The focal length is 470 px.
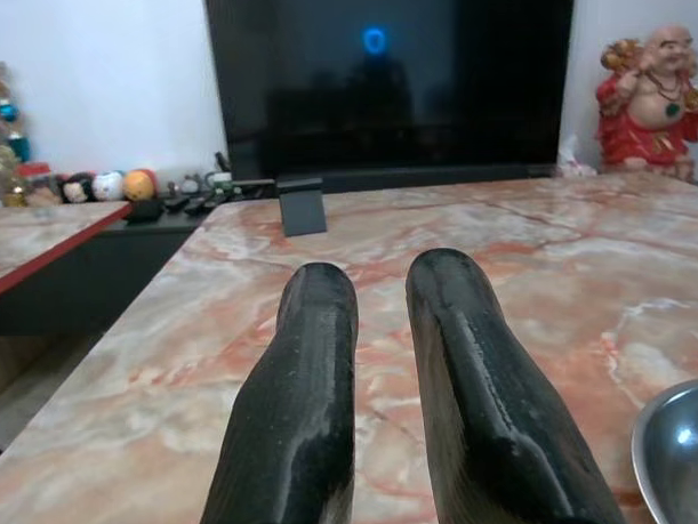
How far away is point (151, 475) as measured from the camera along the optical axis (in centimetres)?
27.8

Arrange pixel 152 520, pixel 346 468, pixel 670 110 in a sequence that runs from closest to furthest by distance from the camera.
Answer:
pixel 346 468
pixel 152 520
pixel 670 110

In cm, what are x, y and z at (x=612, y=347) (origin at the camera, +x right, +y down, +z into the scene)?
(20.6, 6.7, 35.8)

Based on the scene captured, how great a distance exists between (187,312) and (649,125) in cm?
138.4

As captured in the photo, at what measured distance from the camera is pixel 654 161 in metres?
1.306

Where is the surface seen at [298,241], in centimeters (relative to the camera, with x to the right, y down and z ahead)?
(-7.0, -2.9, 64.5)

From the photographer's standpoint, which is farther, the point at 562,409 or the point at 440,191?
the point at 440,191

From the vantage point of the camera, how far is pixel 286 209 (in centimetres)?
66.2

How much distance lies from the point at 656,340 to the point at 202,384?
14.08 inches

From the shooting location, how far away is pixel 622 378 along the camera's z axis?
32.3 centimetres

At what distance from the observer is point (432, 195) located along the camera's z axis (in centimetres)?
81.1

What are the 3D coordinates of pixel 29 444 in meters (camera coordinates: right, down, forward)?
(-0.216, 0.124, 0.310)

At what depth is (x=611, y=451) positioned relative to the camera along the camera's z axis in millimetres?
263

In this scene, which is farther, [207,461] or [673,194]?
[673,194]

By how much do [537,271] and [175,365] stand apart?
37.3 centimetres

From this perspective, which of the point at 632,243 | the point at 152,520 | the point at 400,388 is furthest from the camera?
the point at 632,243

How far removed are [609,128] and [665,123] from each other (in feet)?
0.475

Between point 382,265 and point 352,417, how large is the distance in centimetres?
47.8

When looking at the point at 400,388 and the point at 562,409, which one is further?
the point at 400,388

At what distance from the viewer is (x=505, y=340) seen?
0.071m

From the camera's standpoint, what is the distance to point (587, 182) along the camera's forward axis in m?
0.832

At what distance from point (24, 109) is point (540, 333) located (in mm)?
1757

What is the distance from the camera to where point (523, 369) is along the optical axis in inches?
2.58
